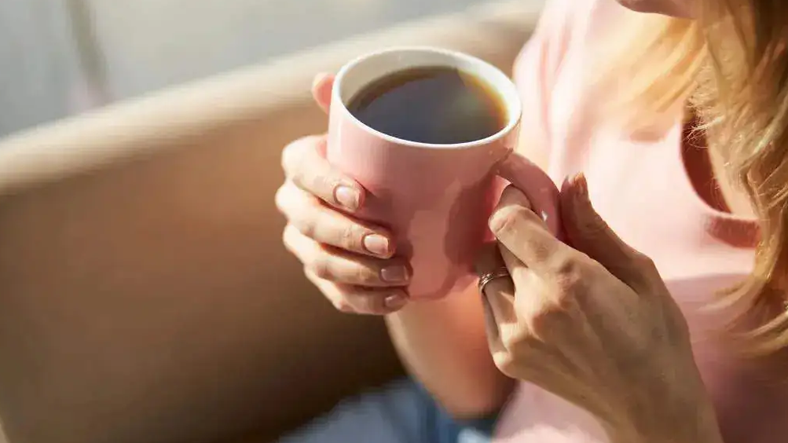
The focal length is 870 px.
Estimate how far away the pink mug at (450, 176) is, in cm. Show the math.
Edges: (350, 61), (469, 283)
Real size: about 14.7 cm
Apparent size = sqrt((469 - 350)^2 + (283 - 61)^2) = 252 px
Distance from the camera = focal length * real size / apparent size = 870 * 14.7 / 252 = 50.8 cm
